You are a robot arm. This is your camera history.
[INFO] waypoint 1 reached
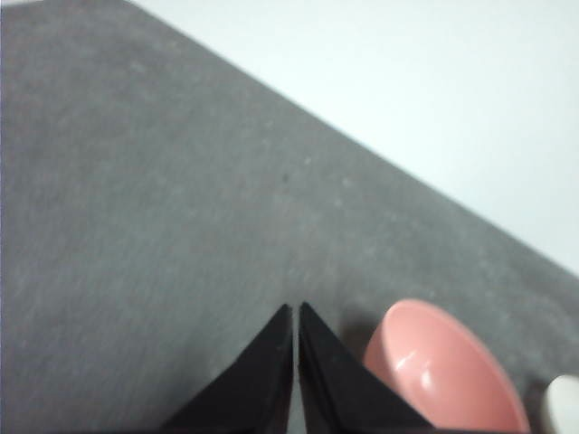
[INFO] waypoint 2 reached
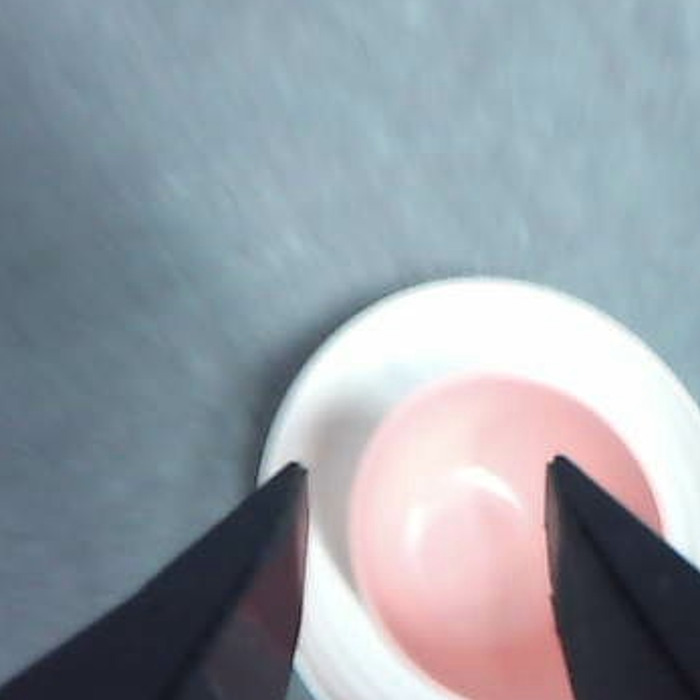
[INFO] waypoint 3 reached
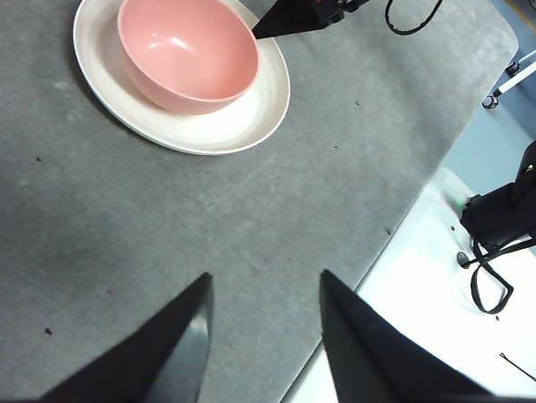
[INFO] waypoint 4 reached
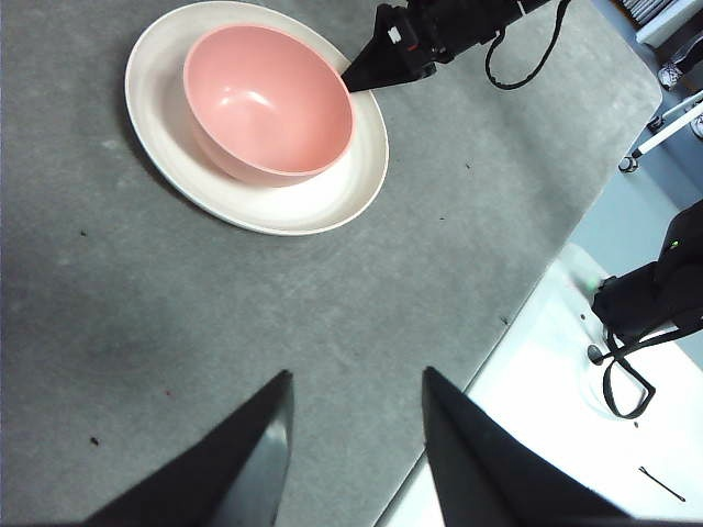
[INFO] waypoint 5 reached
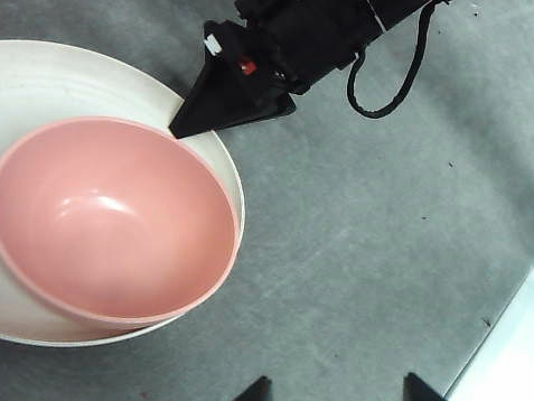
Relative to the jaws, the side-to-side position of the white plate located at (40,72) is 17.7 centimeters to the left.
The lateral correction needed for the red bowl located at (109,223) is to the left.
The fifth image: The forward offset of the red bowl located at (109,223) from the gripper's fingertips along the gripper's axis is 20.0 centimeters.
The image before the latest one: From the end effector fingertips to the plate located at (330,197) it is 29.2 centimeters.
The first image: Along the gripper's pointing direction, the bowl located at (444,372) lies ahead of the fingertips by 15.8 centimeters.
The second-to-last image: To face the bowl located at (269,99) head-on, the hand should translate 7.5 centimeters to the left and 5.4 centimeters up.
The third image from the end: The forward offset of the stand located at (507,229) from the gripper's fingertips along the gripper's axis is 31.7 centimeters.
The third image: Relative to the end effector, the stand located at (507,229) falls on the right.
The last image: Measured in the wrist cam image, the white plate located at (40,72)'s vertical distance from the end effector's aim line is 7.4 centimeters up.
